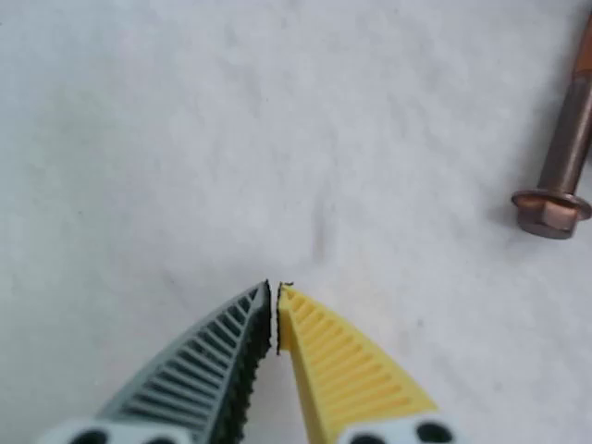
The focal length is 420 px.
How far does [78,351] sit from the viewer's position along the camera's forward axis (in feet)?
0.56

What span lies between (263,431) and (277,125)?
0.381ft

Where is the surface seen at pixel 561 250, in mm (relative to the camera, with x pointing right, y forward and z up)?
(92, 145, -9)

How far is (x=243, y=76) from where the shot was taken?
16.9cm

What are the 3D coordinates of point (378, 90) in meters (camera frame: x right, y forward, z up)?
(0.031, 0.158, 0.051)

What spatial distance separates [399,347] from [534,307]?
1.88 inches

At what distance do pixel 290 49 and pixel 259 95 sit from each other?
22 mm

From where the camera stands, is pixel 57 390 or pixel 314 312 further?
pixel 57 390

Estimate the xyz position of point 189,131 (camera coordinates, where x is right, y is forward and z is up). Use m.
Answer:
(-0.044, 0.173, 0.039)

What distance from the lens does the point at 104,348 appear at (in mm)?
167

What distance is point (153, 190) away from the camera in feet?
0.56

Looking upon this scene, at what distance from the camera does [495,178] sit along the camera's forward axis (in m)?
0.15

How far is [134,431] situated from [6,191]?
0.515 ft

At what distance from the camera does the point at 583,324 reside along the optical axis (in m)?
0.14

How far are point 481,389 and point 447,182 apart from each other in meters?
0.07

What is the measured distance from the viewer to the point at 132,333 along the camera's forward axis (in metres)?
0.17

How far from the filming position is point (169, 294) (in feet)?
0.53

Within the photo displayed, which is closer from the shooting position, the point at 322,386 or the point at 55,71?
the point at 322,386

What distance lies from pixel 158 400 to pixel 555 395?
0.420 feet

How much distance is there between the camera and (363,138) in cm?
15.9

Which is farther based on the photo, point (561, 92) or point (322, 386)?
point (561, 92)
